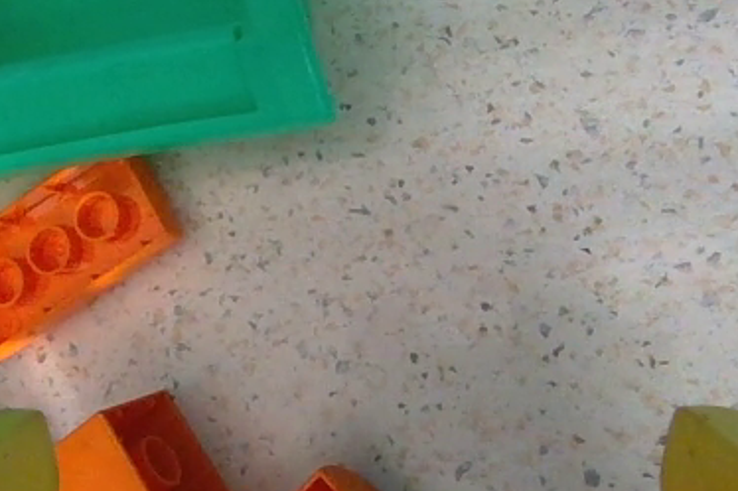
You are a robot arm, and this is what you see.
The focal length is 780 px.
Does the orange-red lego @ (95, 221) have to shift right or left so it's in the horizontal middle of the photo? Right
Does 5 centimetres of forward motion undershoot the orange-red lego @ (95, 221), in terms of where the gripper's fingertips end up? (Y/N) Y
